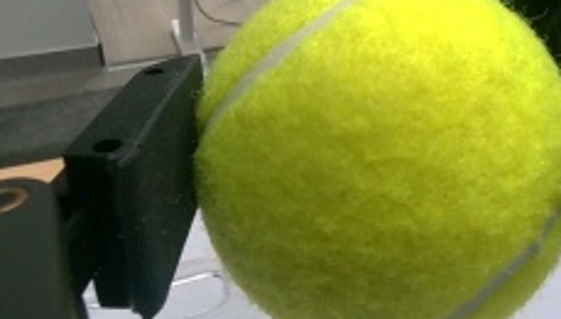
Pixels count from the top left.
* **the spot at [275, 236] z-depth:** 8.8 cm.
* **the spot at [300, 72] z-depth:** 8.1 cm.
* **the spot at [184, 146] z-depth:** 9.9 cm.
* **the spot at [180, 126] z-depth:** 9.8 cm.
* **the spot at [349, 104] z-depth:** 7.8 cm.
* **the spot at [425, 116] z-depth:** 7.7 cm.
